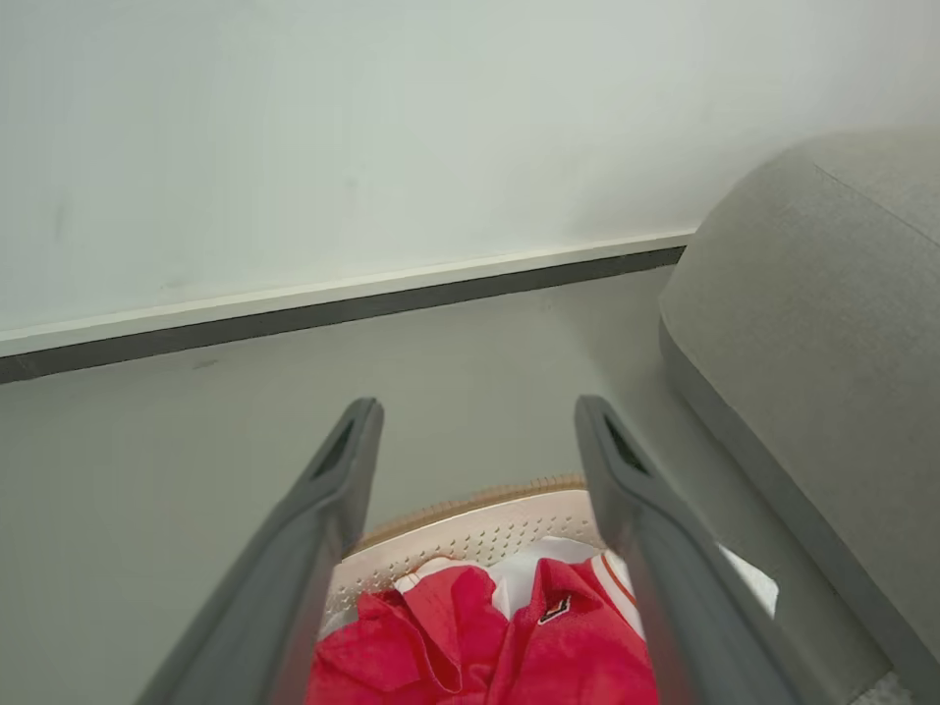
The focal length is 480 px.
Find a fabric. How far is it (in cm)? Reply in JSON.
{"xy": [880, 298], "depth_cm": 35.9}
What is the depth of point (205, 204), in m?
0.49
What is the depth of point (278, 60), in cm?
41.7
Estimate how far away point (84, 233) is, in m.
0.46
